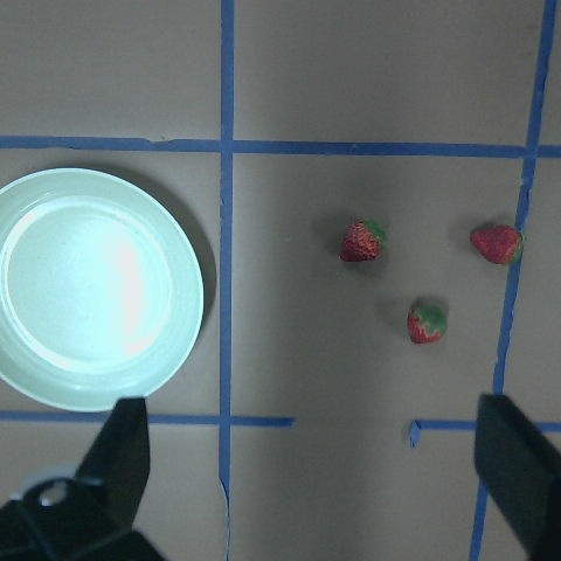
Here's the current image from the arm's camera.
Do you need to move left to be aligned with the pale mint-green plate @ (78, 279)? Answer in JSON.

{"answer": true}

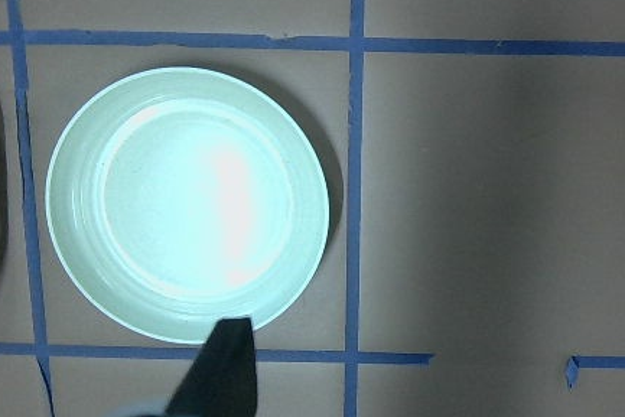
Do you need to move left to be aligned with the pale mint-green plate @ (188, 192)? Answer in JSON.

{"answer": true}

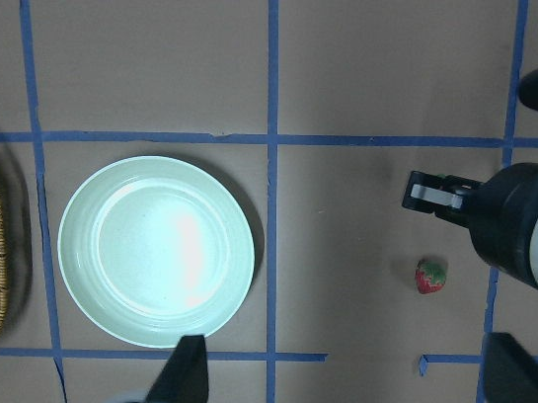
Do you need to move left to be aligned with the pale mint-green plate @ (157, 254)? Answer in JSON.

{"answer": true}

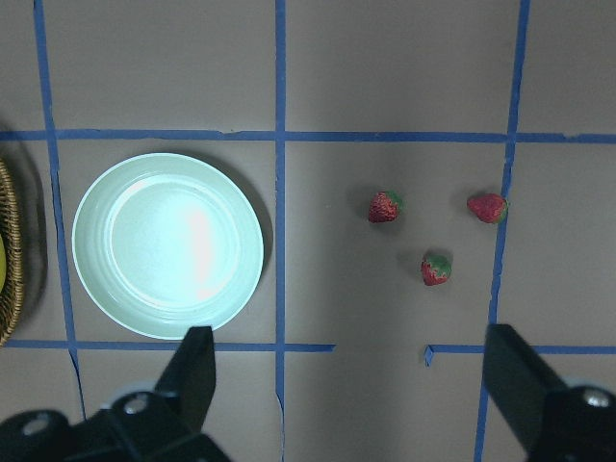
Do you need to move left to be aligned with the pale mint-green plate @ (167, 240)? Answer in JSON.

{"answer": true}

